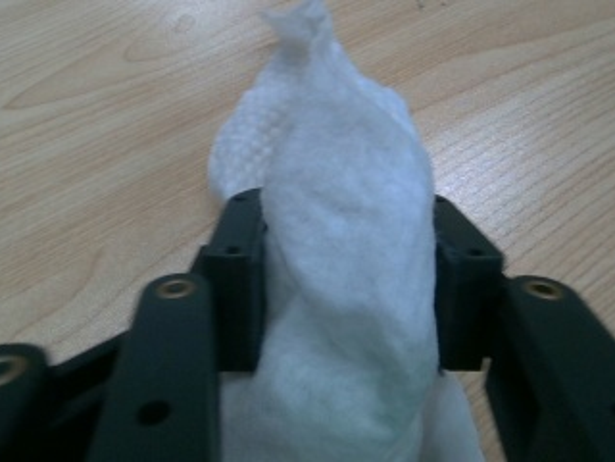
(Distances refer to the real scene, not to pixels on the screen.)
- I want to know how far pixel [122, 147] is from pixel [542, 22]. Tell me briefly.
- Best guess: 15.0 centimeters.
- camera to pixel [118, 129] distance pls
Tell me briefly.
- About 12.9 centimeters from the camera.
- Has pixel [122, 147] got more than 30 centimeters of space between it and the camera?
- No.
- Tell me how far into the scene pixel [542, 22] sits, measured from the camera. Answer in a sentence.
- It's 14.7 centimeters away.
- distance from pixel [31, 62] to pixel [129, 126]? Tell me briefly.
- Approximately 4.5 centimeters.
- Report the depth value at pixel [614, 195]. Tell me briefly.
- Depth: 12.0 centimeters.
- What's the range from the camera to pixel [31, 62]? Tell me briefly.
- Estimated at 13.9 centimeters.
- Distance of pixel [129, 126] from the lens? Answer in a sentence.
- It's about 12.9 centimeters away.
